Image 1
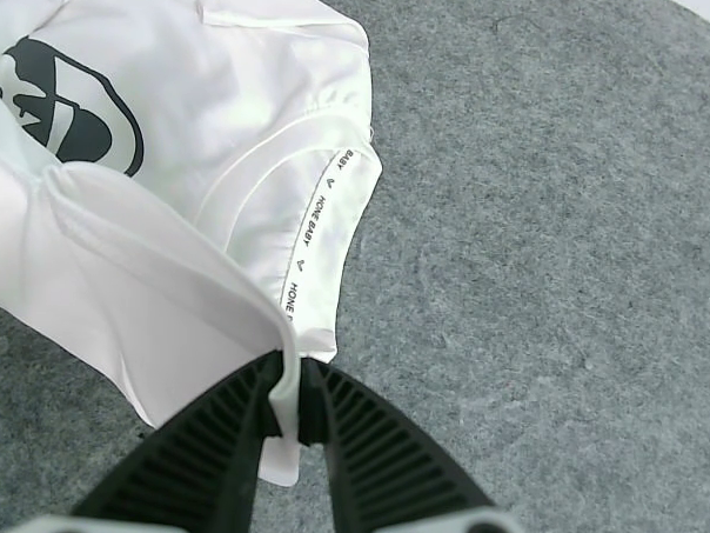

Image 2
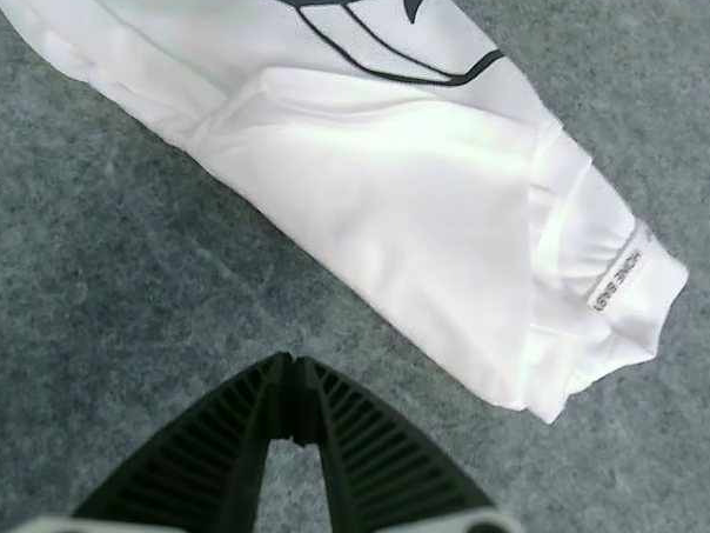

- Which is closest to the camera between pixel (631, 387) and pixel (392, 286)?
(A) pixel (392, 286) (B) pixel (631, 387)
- A
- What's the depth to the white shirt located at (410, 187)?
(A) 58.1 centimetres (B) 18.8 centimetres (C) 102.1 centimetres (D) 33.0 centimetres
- B
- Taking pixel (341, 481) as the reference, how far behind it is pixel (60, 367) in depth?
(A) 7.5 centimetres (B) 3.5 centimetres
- A
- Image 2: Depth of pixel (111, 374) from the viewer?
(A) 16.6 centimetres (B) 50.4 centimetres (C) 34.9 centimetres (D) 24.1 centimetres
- A
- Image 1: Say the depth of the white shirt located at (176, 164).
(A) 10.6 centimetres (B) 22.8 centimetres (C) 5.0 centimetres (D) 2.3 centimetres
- B
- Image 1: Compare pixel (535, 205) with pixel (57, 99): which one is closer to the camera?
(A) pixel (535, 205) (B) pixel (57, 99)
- B
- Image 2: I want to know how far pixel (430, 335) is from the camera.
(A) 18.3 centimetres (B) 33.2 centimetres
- A
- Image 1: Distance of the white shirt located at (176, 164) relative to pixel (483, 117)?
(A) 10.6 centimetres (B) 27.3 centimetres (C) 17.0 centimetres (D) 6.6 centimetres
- C
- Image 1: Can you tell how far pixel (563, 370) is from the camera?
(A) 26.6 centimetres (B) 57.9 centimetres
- A
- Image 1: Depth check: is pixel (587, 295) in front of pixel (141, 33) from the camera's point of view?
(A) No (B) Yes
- A
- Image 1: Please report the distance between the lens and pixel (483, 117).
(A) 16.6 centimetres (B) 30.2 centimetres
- B
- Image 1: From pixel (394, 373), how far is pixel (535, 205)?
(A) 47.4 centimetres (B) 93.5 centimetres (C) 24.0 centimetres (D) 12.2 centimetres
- D
